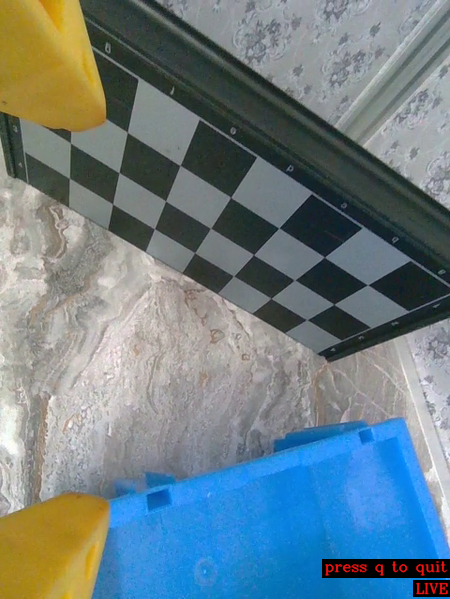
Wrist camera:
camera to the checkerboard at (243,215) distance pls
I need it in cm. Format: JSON {"answer_cm": 26.1}
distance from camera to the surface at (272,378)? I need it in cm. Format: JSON {"answer_cm": 35.0}
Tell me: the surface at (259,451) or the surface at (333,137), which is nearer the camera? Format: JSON {"answer": "surface at (333,137)"}
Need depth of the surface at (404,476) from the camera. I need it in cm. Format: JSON {"answer_cm": 23.9}
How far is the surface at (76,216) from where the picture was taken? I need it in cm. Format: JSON {"answer_cm": 33.5}
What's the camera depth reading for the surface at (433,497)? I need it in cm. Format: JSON {"answer_cm": 36.9}
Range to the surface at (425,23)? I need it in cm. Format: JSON {"answer_cm": 39.2}
